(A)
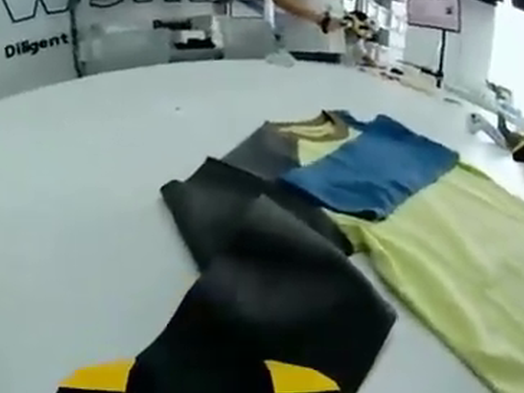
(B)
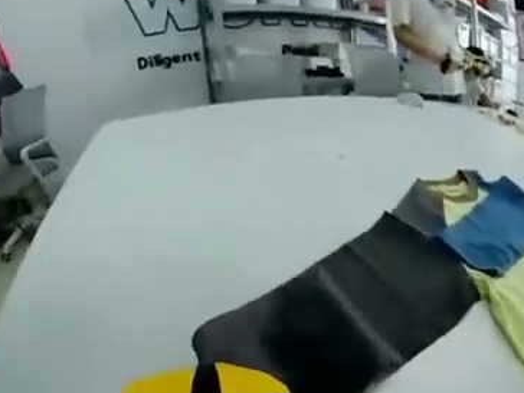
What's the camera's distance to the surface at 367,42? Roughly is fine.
282 cm

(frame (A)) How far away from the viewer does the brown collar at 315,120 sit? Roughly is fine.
43 cm

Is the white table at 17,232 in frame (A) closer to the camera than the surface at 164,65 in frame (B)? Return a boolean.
true

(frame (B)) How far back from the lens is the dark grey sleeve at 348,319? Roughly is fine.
21 cm

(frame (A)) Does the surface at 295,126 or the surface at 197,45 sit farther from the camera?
the surface at 197,45

